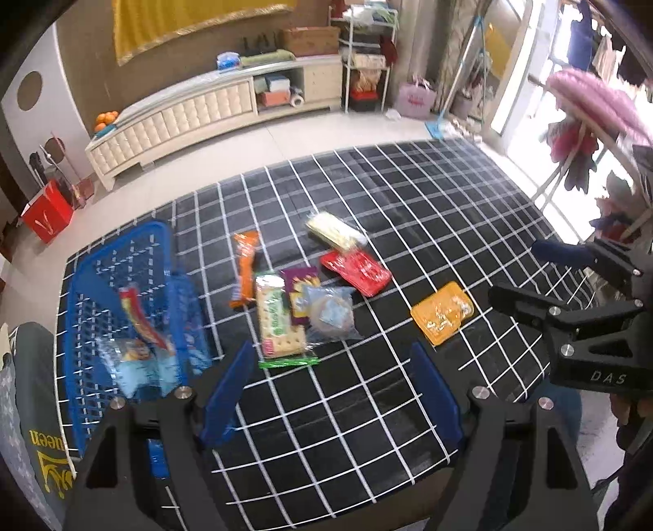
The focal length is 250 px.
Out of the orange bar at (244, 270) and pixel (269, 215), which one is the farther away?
pixel (269, 215)
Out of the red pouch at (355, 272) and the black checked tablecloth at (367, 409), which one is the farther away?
the red pouch
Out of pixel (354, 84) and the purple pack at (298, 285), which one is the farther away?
pixel (354, 84)
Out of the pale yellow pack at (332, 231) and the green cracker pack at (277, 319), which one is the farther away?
the pale yellow pack
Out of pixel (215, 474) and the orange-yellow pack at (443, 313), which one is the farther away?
the orange-yellow pack at (443, 313)
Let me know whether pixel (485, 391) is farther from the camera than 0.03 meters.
yes
